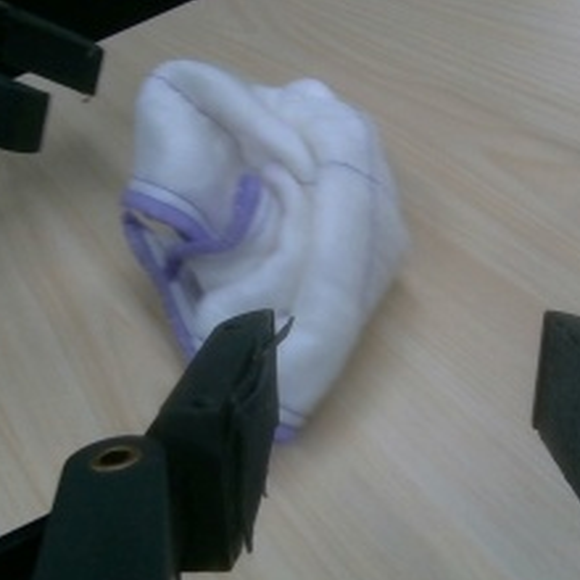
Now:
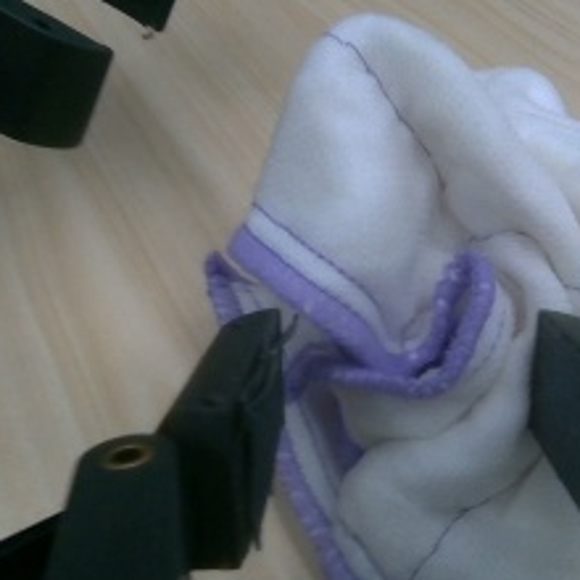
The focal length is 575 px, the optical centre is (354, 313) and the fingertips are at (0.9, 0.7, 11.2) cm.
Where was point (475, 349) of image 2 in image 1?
[251, 221]
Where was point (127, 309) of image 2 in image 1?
[85, 270]
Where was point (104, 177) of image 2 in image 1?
[66, 198]
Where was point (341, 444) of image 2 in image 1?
[196, 293]
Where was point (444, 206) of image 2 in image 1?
[240, 157]
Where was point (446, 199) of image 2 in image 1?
[240, 152]
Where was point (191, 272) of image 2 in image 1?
[118, 232]
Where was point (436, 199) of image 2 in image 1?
[233, 152]
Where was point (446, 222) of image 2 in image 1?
[242, 164]
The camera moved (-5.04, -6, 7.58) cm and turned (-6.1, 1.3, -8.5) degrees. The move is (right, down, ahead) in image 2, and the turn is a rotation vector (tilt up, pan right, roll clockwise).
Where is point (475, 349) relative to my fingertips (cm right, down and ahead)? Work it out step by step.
Match in image 1: (251, 221)
Lens distortion: small
With the camera's turn undone = (251, 221) rotated by (6.1, -1.3, 8.5) degrees = (255, 141)
Shift in x = 255 − 475 = -220 px
Pixels from centre = 255 − 354 = -99 px
Depth = (focal length × move right − pixels from centre × move ahead) ÷ shift = (575 × (-5.04) − (-99) × 7.58) ÷ (-220) = (-2898 − (-750.42)) ÷ (-220) = -2147.58 ÷ (-220) = 9.8 cm
Right of the camera = (x − centre x) × depth ÷ focal length = (475 − 354) × 9.8 ÷ 575 = 2.1 cm
Down from the camera = (y − centre y) × depth ÷ focal length = (349 − 313) × 9.8 ÷ 575 = 0.6 cm
From the fingertips = (right, down, depth) − fingertips = (2.1, 0.6, 9.8) − (0.9, 0.7, 11.2) = (1.2, -0.1, -1.4) cm
Between the fingers? yes
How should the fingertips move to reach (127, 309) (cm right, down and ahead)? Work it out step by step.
Match in image 1: (85, 270)
Lens distortion: small
With the camera's turn undone = (85, 270) rotated by (6.1, -1.3, 8.5) degrees = (78, 165)
Shift in y = 165 − 309 = -144 px
Pixels from centre = 165 − 313 = -148 px
Depth = (focal length × move down − pixels from centre × move ahead) ÷ shift = (575 × (-6) − (-148) × 7.58) ÷ (-144) = (-3450 − (-1121.84)) ÷ (-144) = -2328.16 ÷ (-144) = 16.2 cm
Right of the camera = (x − centre x) × depth ÷ focal length = (127 − 354) × 16.2 ÷ 575 = -6.4 cm
Down from the camera = (y − centre y) × depth ÷ focal length = (309 − 313) × 16.2 ÷ 575 = -0.1 cm
From the fingertips = (right, down, depth) − fingertips = (-6.4, -0.1, 16.2) − (0.9, 0.7, 11.2) = (-7.3, -0.8, 5.0) cm
Between the fingers? no
